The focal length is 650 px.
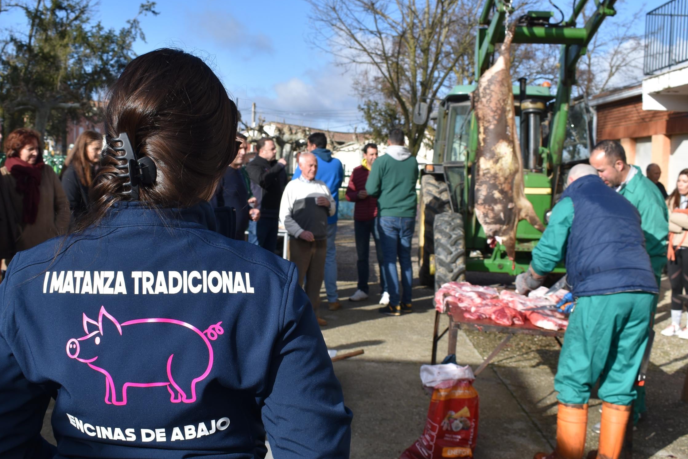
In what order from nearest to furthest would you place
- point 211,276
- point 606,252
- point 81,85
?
point 211,276
point 606,252
point 81,85

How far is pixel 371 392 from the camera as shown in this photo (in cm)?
503

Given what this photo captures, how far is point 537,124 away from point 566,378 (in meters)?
4.97

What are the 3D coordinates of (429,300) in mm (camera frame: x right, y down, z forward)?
(1111, 933, 8570)

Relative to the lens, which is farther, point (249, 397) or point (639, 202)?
point (639, 202)

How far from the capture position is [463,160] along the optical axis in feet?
29.4

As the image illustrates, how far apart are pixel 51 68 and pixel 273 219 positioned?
2220cm

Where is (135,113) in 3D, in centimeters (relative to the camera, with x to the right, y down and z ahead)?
(-40, -22, 124)

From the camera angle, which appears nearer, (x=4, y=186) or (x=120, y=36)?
(x=4, y=186)

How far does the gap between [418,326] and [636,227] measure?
141 inches

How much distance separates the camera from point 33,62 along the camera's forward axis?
83.8 feet

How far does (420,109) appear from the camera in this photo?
25.7 feet

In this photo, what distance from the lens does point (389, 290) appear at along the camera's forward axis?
300 inches

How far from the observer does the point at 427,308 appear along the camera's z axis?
808 cm

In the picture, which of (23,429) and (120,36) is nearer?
(23,429)

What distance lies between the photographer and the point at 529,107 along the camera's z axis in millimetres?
8003

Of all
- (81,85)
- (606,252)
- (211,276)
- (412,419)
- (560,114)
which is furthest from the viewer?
(81,85)

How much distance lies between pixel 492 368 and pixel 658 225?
1.82 metres

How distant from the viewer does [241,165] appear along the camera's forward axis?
686 cm

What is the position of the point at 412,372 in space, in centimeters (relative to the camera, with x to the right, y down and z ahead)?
(57, 121, 552)

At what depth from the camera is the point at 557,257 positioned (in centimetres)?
410

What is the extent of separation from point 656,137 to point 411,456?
479 inches

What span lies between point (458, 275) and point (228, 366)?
622 centimetres
